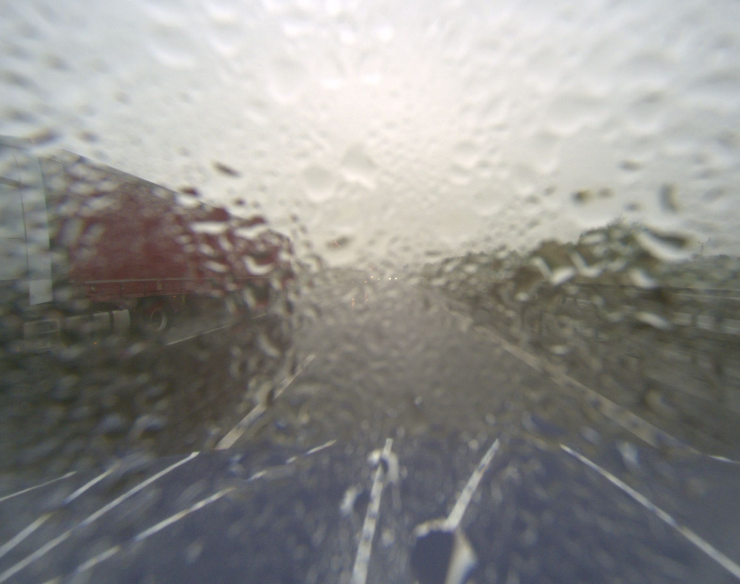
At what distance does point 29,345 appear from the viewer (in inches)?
225

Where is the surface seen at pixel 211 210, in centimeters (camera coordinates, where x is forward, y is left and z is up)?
(1104, 519, 274)

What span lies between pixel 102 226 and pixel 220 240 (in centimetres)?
467

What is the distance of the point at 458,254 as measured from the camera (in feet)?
10.1

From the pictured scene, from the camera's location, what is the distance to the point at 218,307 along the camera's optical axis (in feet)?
37.6

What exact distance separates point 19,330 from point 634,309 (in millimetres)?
10168

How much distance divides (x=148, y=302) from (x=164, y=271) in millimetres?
987

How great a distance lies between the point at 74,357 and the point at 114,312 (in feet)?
6.67

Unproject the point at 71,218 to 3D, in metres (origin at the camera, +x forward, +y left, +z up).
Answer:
(6.51, 5.65, 1.42)

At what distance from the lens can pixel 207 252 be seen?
35.7 feet

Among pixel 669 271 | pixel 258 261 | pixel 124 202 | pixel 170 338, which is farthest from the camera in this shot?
pixel 669 271

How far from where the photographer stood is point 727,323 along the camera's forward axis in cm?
379

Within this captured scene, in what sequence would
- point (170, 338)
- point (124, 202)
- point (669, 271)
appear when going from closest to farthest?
point (124, 202), point (170, 338), point (669, 271)

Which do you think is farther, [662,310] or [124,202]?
[124,202]

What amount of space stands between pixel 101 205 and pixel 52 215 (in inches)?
40.8

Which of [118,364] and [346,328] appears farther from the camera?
[346,328]

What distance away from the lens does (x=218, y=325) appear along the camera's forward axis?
11152 mm

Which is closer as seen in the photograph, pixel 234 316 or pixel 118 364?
pixel 118 364

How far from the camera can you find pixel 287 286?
19638 millimetres

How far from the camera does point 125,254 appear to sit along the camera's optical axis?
7.65 m

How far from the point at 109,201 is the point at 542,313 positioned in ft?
34.8

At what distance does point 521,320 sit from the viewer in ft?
34.8

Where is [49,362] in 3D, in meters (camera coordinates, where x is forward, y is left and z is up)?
(6.09, 5.53, -1.20)
